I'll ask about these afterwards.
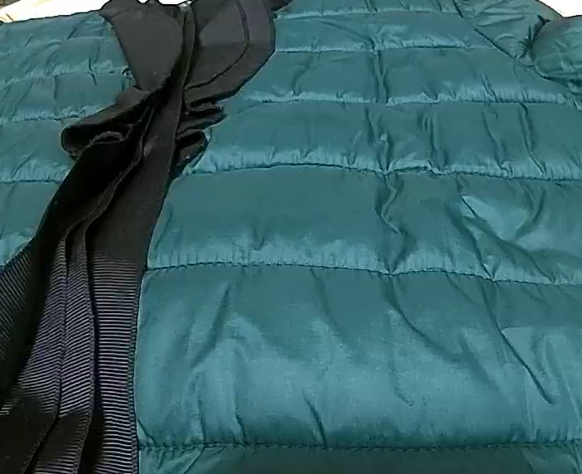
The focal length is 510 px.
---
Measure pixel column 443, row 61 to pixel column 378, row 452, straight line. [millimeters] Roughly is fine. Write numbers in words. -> One hundred ninety-six millimetres.
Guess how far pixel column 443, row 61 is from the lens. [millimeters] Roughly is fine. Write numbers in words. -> Two hundred thirty-two millimetres.
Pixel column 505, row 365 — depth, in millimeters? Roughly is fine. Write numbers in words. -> One hundred ten millimetres.
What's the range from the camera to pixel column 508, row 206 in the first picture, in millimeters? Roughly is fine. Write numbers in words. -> One hundred fifty-five millimetres.
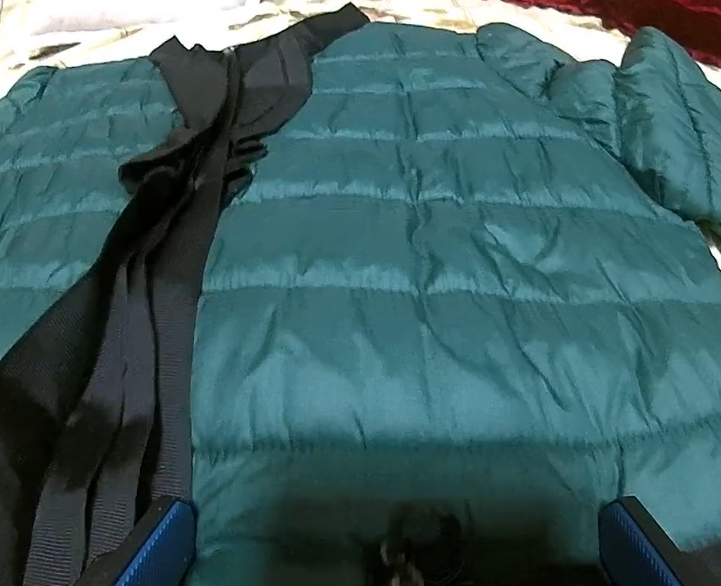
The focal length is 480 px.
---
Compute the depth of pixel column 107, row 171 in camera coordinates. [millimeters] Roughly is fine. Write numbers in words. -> Two hundred five millimetres.
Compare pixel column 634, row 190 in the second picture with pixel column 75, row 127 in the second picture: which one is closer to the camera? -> Pixel column 634, row 190 in the second picture.
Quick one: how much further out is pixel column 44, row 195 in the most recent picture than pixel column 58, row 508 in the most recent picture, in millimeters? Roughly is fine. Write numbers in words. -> One hundred millimetres.
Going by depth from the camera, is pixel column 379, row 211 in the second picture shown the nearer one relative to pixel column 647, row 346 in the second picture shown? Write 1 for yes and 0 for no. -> 0
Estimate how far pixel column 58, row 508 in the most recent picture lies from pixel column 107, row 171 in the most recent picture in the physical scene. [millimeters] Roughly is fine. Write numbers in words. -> One hundred sixty-five millimetres.
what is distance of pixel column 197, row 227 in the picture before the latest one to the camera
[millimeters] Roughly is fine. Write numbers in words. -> One hundred fifty-two millimetres.
